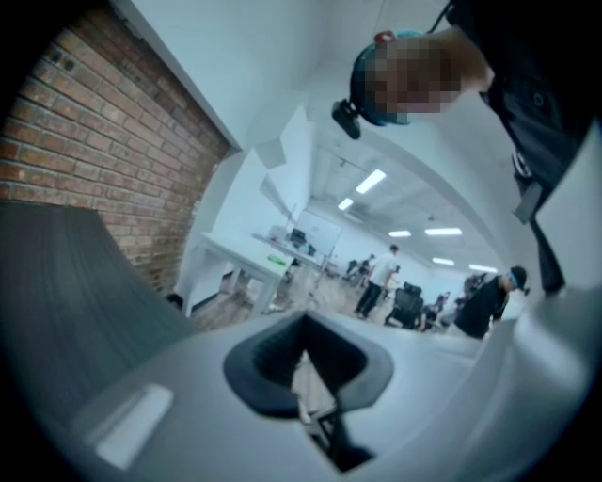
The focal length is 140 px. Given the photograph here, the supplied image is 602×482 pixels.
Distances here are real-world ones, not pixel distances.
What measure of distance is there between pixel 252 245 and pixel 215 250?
0.397m

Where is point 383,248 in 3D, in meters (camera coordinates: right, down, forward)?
(2.892, 0.177, 4.657)

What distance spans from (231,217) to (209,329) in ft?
3.031

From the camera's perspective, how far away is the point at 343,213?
4792mm

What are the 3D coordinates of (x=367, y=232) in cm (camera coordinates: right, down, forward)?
(228.6, -35.5, 471.3)

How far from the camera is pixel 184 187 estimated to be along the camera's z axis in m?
0.697

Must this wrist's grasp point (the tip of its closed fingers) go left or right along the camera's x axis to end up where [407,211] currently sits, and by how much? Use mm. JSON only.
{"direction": "right", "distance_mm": 3083}

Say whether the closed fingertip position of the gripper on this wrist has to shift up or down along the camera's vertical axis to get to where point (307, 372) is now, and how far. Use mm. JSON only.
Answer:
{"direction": "down", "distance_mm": 1004}

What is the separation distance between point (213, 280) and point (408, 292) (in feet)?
8.463

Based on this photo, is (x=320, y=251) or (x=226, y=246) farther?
(x=320, y=251)

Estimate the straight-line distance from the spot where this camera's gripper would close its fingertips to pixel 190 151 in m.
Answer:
1.000

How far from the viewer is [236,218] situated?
1157 millimetres

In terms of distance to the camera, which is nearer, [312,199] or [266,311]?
[266,311]

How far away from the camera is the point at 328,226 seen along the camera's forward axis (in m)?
3.521

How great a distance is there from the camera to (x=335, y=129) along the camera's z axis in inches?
44.19

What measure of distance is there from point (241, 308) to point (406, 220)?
5.075 m

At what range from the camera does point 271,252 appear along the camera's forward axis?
3.963ft

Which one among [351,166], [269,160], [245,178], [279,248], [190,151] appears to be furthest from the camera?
[351,166]

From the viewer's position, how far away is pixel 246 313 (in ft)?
4.386

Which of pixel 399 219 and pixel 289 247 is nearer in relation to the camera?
pixel 289 247

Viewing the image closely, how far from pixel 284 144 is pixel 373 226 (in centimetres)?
458.3

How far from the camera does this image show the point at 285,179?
6.549 ft

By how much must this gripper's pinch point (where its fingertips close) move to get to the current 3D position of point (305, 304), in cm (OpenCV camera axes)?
(4.2, 95.5, 210.4)

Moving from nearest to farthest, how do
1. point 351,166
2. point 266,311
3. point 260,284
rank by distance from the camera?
point 266,311, point 260,284, point 351,166

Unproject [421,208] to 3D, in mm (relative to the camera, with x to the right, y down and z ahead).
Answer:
(3181, -921, 3061)

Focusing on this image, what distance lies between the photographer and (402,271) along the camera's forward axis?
4400 millimetres

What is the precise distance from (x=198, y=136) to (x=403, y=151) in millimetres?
1549
